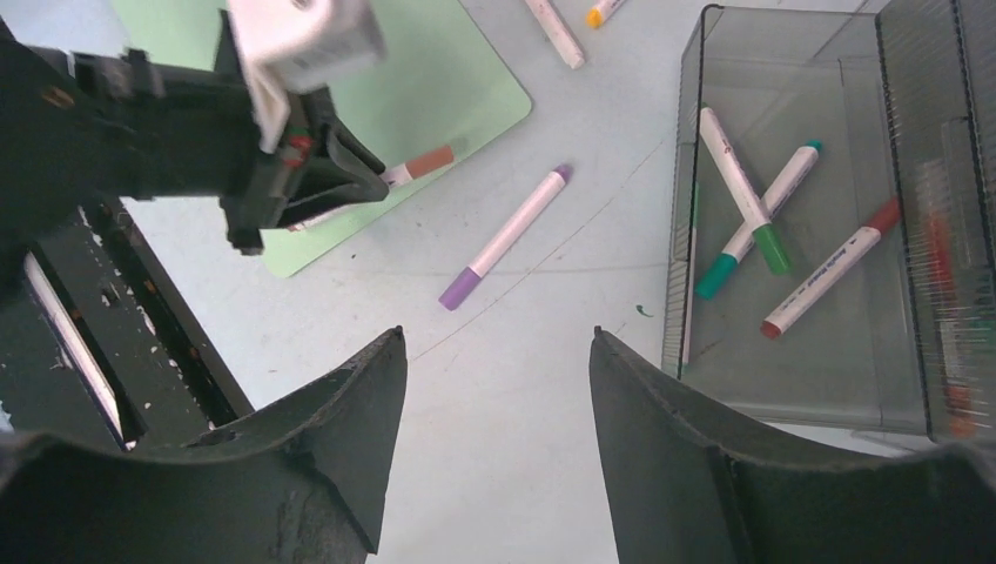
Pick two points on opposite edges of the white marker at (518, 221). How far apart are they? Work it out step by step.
Actual size ≈ 12.7 cm
Opposite edges: (445, 305), (569, 165)
Size in pixels = √((569 - 445)² + (305 - 165)²) = 187 px
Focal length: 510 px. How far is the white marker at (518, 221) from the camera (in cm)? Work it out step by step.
Depth = focal length × actual size / size in pixels = 510 × 12.7 / 187 = 34.6 cm
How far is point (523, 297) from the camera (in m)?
0.340
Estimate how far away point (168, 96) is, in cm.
20.0
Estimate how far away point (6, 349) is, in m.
0.360
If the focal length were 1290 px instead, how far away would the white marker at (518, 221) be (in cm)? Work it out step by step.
Depth = focal length × actual size / size in pixels = 1290 × 12.7 / 187 = 87.6 cm
